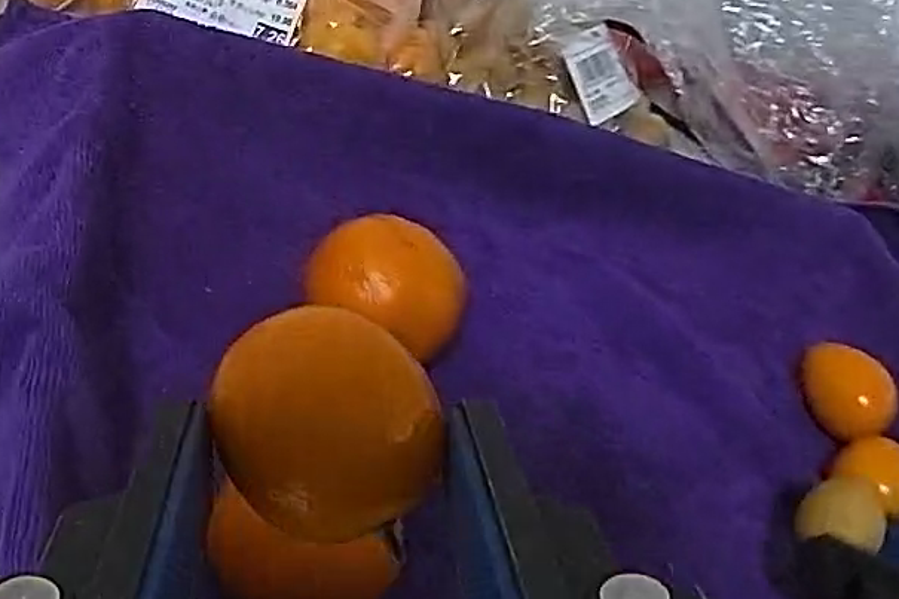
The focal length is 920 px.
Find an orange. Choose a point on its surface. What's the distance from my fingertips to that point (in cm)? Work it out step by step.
Where the fingertips would meet: pixel (324, 429), depth ≈ 13.1 cm
Orange: pixel (327, 431), depth ≈ 11.2 cm
Forward = object depth − fingertip depth = 11.2 − 13.1 = -1.9 cm
Right of the fingertips ≈ 0.0 cm
Down from the fingertips ≈ -0.4 cm
Straight-line distance = √(forward² + right² + down²) = √((-1.9)² + 0.0² + (-0.4)²) = 1.9 cm
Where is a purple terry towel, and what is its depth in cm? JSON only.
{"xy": [171, 170], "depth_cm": 26.5}
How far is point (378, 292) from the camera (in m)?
0.230
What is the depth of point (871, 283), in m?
0.343
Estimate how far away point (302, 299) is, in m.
0.260
